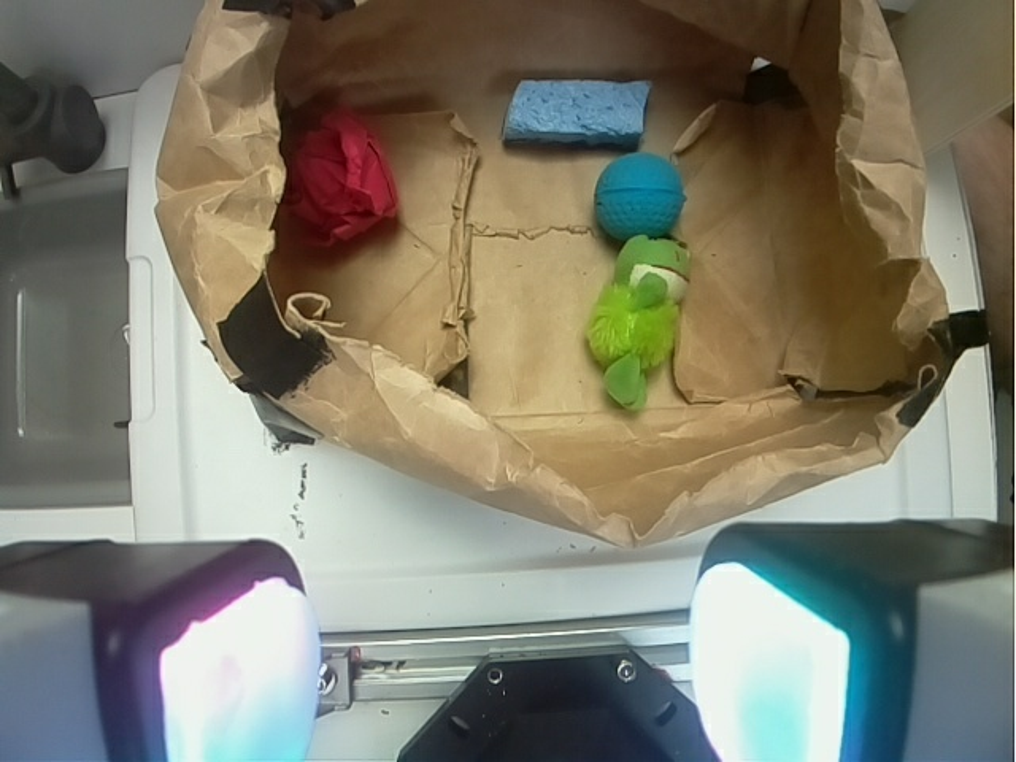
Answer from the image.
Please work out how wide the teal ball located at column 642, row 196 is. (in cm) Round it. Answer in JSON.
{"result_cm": 4}
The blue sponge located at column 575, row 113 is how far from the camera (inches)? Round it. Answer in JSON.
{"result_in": 9}
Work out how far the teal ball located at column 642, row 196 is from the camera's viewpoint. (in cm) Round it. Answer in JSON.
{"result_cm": 22}
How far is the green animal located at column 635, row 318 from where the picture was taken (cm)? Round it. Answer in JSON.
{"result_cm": 22}
